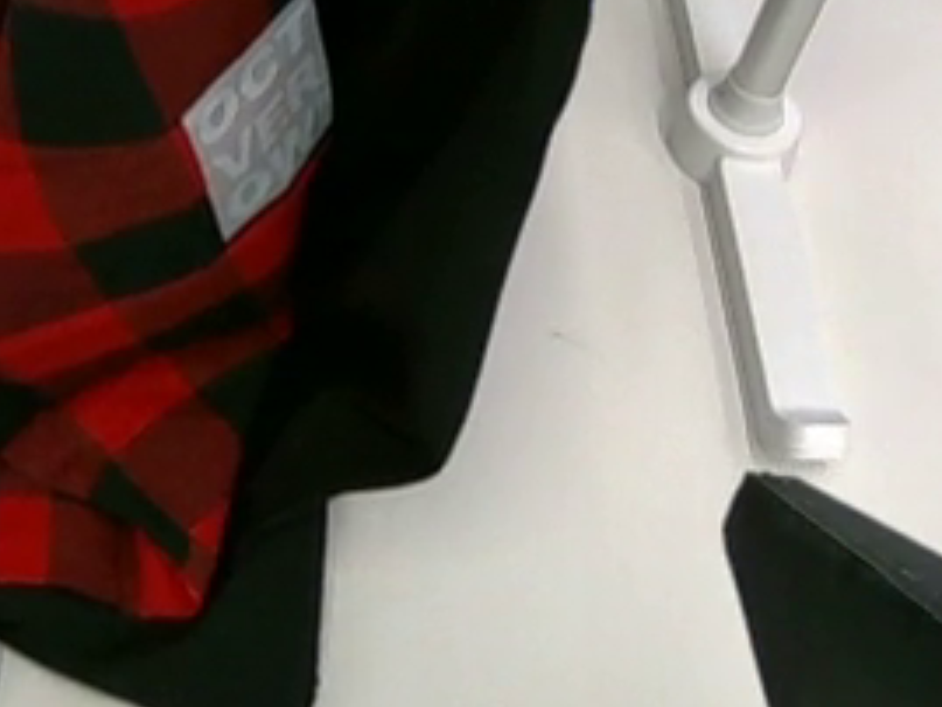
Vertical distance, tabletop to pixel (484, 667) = 0.0 inches
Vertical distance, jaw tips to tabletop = 12.6 inches
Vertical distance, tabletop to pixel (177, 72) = 9.1 inches
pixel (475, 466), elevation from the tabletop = 0.0 inches
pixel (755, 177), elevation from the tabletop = 0.8 inches
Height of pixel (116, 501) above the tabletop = 1.7 inches
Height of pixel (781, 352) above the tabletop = 0.8 inches
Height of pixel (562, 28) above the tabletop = 10.2 inches
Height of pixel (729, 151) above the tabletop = 0.9 inches
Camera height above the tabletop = 17.8 inches
